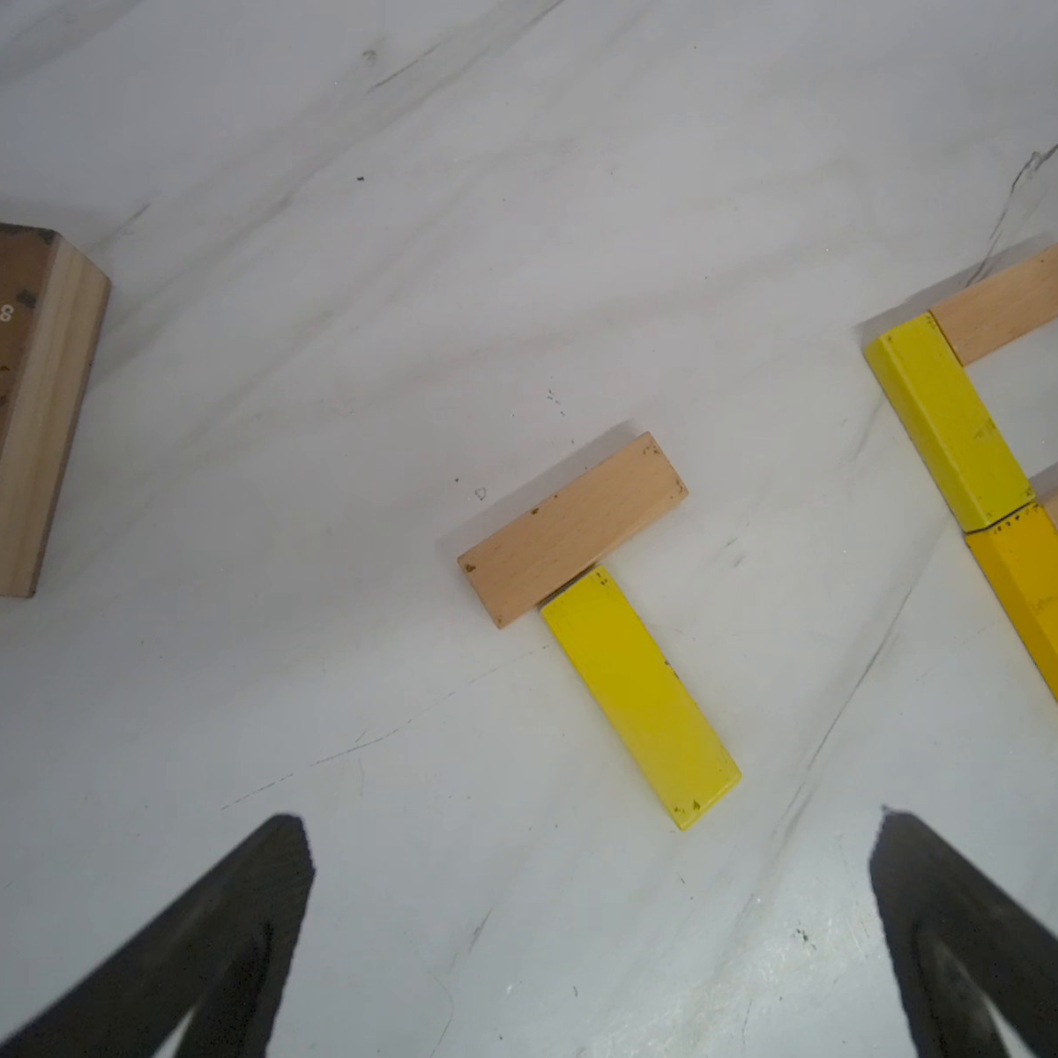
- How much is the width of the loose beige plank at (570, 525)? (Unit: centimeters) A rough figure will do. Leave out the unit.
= 3
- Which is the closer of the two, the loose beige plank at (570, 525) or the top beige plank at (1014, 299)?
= loose beige plank
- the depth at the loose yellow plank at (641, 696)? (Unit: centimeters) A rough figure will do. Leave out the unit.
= 22
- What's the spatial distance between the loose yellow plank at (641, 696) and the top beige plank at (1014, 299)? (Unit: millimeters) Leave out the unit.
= 241
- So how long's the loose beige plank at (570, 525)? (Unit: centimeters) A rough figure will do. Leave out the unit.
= 9
